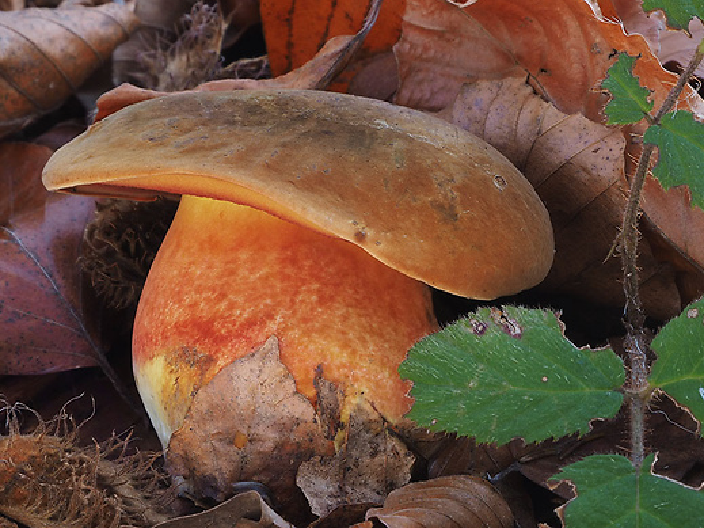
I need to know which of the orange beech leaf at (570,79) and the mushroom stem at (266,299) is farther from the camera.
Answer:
the orange beech leaf
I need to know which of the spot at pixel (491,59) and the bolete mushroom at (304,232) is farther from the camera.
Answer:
the spot at pixel (491,59)
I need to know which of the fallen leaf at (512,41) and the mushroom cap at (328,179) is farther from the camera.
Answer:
the fallen leaf
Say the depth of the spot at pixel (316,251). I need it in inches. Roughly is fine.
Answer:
9 inches
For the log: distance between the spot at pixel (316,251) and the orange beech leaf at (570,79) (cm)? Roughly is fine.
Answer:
8 centimeters
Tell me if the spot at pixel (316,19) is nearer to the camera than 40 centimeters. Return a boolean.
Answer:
true
